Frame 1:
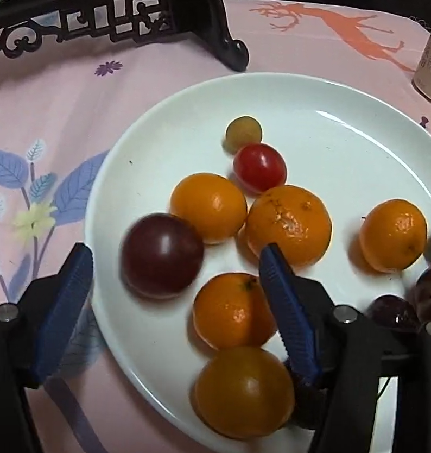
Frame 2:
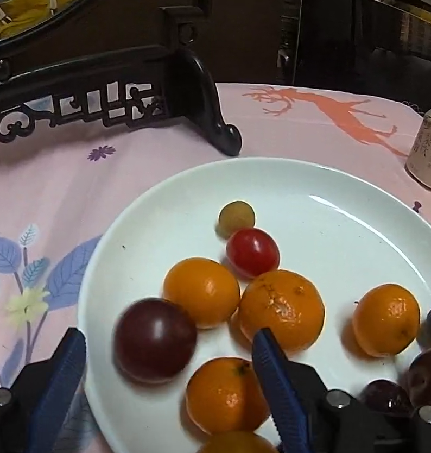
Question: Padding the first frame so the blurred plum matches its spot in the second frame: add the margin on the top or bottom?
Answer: Top.

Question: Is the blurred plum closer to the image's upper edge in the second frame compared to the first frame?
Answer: No.

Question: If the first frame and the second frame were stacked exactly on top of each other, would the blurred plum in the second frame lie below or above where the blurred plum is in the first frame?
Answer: Below.

